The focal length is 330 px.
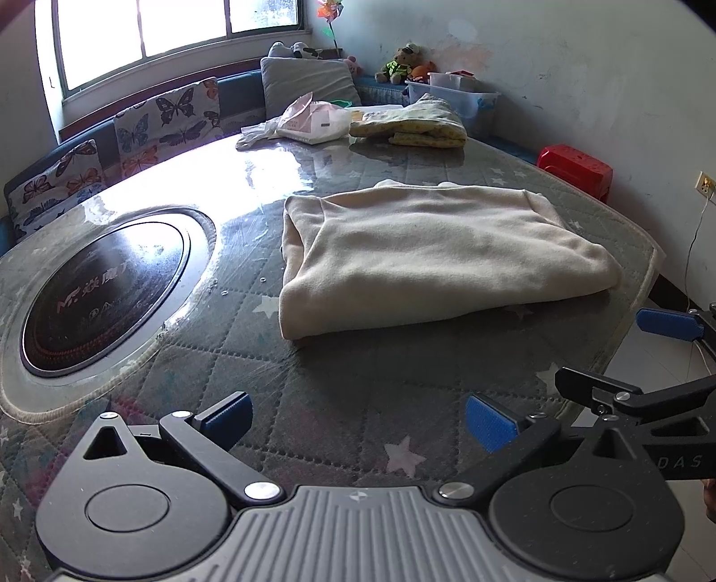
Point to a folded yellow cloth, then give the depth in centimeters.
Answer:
[412, 123], 44.4 centimeters

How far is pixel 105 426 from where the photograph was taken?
7.5cm

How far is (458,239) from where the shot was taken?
9.61 inches

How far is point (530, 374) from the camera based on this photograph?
0.620 ft

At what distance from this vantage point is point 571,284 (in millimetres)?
216

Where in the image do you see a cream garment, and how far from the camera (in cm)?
[430,260], 23.3 cm

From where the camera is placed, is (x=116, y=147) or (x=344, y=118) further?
(x=116, y=147)

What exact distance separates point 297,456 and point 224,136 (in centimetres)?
193.6

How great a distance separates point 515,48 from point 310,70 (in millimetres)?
1195

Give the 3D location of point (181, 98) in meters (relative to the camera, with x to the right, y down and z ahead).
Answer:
(-0.949, -1.141, 1.294)

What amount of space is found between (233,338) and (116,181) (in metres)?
1.771

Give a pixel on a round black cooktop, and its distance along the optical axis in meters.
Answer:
(103, 291), 0.260 meters

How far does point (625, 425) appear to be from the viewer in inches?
2.84

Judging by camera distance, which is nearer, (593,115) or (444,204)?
(444,204)

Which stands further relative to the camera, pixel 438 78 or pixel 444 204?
pixel 438 78

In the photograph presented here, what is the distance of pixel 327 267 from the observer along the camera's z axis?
0.214m

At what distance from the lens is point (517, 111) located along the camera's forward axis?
1304mm

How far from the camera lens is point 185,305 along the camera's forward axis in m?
0.238

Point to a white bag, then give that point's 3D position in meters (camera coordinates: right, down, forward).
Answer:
(309,121), at (-0.079, -0.297, 0.447)

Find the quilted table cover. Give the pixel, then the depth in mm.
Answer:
[358,385], 190 mm

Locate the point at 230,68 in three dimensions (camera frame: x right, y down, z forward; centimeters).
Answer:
(-90.5, -171.6, 171.5)

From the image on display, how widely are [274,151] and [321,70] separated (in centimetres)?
171.2
